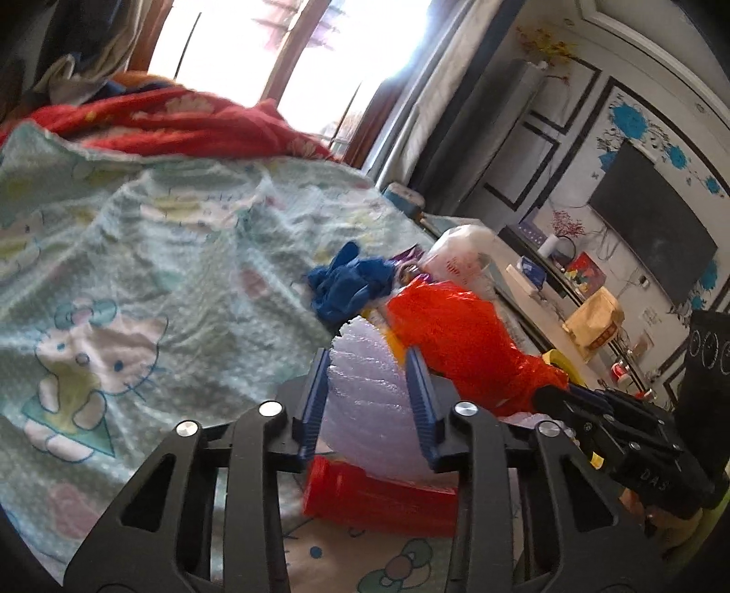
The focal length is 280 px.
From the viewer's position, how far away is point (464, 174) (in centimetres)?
214.4

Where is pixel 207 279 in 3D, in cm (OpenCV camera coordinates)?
(-11.6, -0.8, 18.5)

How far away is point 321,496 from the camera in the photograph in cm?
9.8

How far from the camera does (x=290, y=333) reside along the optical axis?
0.638 feet

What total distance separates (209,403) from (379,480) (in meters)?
0.10

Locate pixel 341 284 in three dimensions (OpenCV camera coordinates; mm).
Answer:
(-17, -4, 197)

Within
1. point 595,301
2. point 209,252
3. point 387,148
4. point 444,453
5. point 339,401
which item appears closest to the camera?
point 444,453

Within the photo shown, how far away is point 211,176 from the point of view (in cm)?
28.3

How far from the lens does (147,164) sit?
0.762 feet

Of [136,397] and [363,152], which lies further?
[363,152]

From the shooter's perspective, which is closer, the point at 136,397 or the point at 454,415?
the point at 454,415

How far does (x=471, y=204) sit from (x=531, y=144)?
85.9 centimetres

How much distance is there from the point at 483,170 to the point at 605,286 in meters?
1.44

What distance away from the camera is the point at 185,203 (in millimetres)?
238

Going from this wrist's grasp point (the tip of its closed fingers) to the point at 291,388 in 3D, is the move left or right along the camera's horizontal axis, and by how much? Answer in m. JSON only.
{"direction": "left", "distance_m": 0.025}

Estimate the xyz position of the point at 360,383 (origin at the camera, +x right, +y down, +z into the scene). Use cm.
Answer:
(-0.2, 3.6, 10.5)

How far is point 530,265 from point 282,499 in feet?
4.15

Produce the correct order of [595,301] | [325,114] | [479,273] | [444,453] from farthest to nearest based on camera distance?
[325,114], [595,301], [479,273], [444,453]

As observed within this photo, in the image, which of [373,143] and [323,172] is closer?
[323,172]

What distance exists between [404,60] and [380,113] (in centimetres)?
46.2

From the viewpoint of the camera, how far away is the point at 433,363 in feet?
0.50

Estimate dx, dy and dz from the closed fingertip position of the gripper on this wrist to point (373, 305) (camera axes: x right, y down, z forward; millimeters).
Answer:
(6, -25, 65)

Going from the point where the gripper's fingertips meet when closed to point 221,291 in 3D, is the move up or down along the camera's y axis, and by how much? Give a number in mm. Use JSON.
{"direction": "up", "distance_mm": 34}

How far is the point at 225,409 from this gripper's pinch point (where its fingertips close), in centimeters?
8.3

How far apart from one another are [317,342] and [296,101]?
175.9 cm

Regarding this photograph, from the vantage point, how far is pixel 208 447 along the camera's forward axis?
0.201ft

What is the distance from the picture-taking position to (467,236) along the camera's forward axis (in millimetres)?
245
